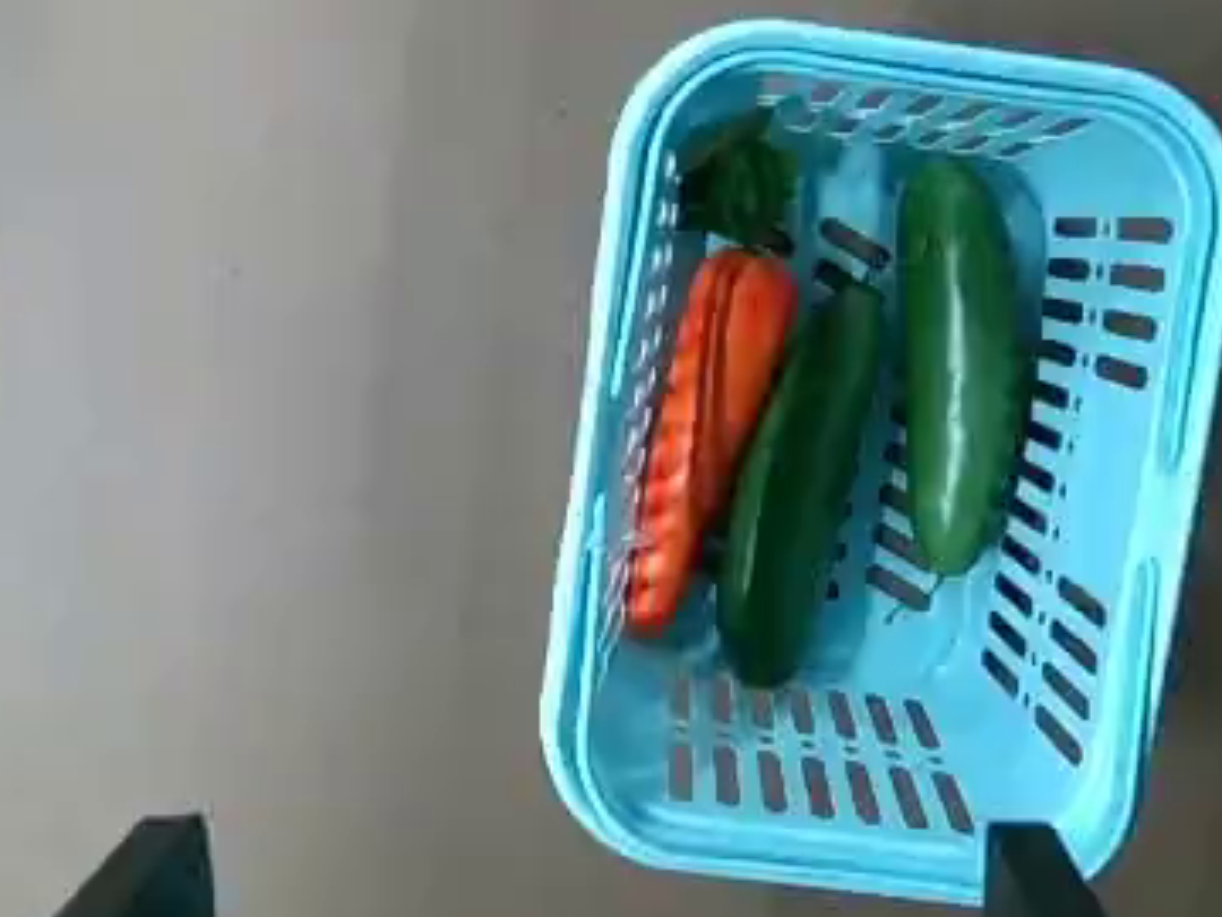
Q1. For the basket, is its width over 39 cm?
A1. no

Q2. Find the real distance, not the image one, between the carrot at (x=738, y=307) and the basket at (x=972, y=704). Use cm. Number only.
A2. 19.3

